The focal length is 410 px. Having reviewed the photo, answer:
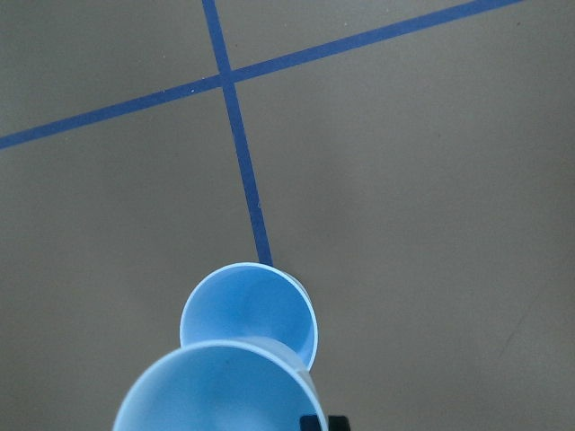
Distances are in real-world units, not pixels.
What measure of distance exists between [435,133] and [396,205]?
0.194 feet

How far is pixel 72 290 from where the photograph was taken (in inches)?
13.03

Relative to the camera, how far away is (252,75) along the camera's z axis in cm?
32.1

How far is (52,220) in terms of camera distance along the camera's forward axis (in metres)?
0.337

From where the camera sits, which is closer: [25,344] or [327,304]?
[327,304]

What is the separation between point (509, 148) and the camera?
293mm

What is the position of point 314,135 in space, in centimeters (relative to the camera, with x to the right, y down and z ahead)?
(2.0, -6.0, 31.2)

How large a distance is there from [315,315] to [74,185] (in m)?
0.219

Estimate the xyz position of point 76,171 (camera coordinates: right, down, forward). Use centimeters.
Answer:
(-17.1, -3.5, 33.6)

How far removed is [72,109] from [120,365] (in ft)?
0.691

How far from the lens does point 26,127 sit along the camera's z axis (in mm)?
344

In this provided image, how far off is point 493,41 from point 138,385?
31.5 cm

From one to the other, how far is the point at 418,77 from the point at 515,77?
0.221ft

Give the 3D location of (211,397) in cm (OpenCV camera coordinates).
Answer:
(-3.9, 9.4, 21.3)

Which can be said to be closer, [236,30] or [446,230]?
[446,230]

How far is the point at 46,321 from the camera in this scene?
33.3 centimetres

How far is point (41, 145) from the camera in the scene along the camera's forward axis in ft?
1.121

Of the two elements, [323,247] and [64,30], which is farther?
[64,30]

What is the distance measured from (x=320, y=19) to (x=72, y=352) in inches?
12.79

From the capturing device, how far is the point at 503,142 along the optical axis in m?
0.294

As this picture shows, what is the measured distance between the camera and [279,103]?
0.317 metres
